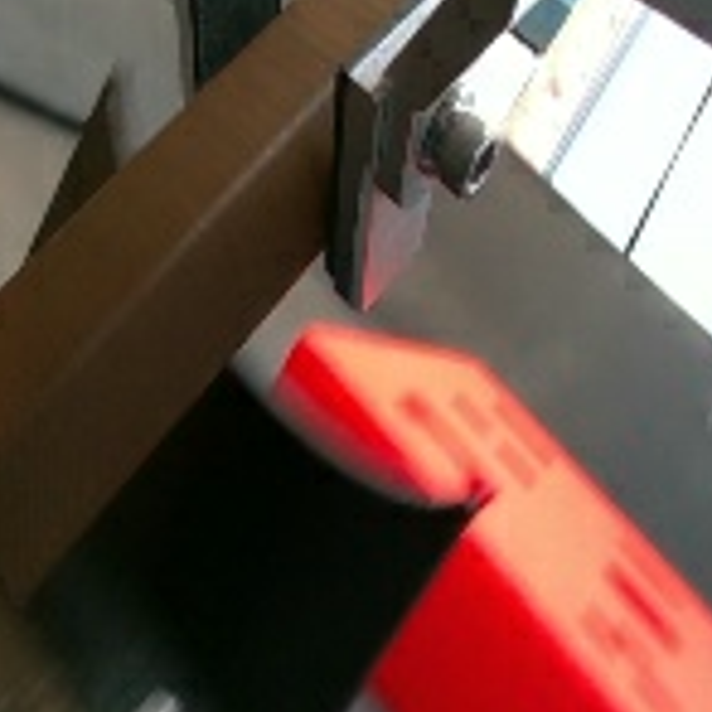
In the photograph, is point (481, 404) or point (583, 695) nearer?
point (583, 695)

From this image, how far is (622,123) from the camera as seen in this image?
1124 mm

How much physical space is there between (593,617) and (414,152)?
0.17 m

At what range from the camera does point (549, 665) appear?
0.709ft

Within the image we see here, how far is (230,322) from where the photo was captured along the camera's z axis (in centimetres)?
13.0

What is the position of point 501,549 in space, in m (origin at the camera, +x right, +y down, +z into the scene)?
(0.043, 0.043, 0.233)

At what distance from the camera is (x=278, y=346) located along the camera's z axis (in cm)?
40.3

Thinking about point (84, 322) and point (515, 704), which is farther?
point (515, 704)

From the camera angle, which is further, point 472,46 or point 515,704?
point 515,704

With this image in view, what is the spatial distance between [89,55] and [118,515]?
30.3 cm

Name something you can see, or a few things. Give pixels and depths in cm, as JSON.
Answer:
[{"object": "dark fixture", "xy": [234, 646], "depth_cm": 16.6}]

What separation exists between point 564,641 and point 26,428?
6.38 inches

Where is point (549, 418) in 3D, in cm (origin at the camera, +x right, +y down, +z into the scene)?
(13.7, 3.3, 56.2)

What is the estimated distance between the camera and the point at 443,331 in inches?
23.27

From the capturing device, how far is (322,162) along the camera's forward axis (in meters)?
0.13

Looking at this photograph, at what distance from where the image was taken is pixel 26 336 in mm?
108

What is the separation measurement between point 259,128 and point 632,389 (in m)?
0.48

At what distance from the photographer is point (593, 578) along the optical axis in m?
0.29
